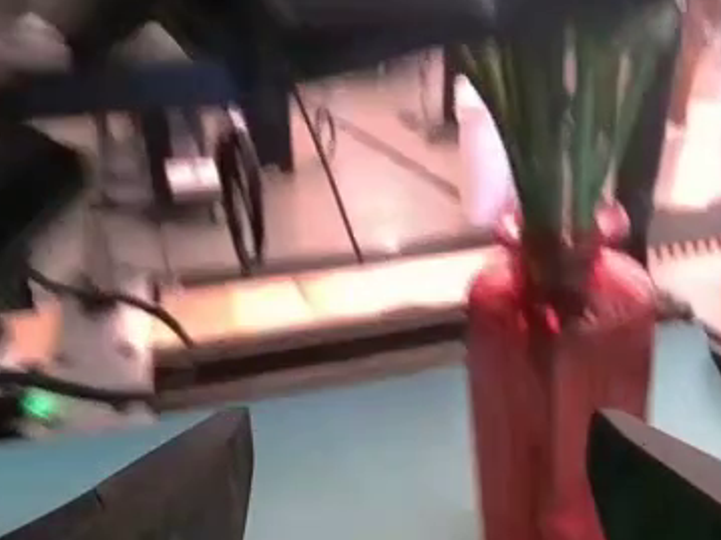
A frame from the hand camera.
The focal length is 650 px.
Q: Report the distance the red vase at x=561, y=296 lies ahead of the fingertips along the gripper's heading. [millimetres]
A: 74 millimetres
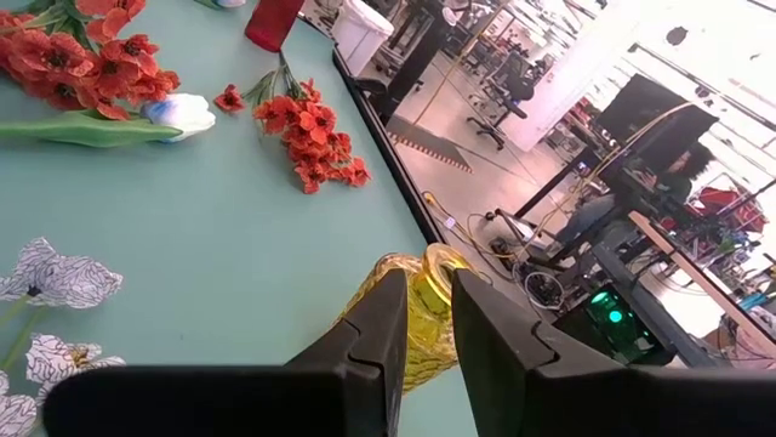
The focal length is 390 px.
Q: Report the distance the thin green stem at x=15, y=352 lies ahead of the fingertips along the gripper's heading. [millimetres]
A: 29 millimetres
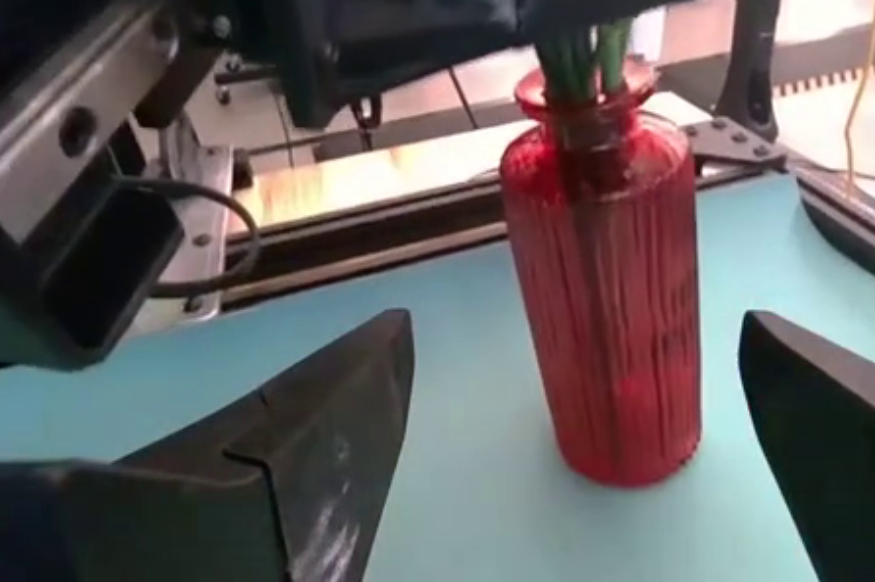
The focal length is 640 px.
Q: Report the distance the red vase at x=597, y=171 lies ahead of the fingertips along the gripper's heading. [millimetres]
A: 57 millimetres
